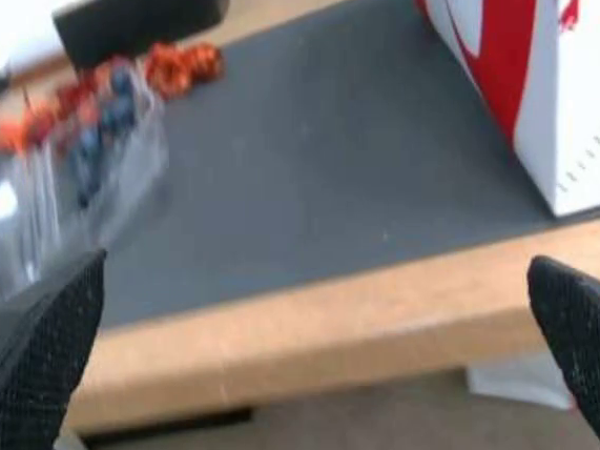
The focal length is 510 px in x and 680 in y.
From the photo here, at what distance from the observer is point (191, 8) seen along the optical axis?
0.706 meters

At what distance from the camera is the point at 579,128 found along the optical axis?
0.219 m

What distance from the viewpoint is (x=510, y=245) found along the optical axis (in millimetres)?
242

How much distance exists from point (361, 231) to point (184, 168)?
18.5cm

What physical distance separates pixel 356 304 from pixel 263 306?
0.165ft

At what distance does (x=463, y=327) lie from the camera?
22.3 centimetres

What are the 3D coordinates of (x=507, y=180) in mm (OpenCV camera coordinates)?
(108, -17, 275)

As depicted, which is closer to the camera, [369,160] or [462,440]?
[369,160]

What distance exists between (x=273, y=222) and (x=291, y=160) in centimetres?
6.0

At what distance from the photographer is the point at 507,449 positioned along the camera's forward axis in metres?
1.052

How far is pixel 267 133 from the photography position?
0.410 m

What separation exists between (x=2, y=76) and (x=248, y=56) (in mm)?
563

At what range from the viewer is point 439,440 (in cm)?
110.4

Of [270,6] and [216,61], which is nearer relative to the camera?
[216,61]

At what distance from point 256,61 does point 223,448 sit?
881 mm

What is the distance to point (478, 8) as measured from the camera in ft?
0.908

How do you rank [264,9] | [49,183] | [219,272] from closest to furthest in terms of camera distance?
[219,272] < [49,183] < [264,9]

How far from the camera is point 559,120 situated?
0.714 ft

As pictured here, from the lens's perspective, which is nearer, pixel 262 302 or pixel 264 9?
pixel 262 302

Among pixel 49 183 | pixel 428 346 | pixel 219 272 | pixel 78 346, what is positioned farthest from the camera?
pixel 49 183

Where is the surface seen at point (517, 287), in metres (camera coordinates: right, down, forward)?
(0.093, 0.020, 0.224)

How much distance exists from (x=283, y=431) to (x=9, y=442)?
119.1 cm

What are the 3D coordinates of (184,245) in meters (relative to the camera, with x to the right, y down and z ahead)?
(-0.075, 0.010, 0.330)
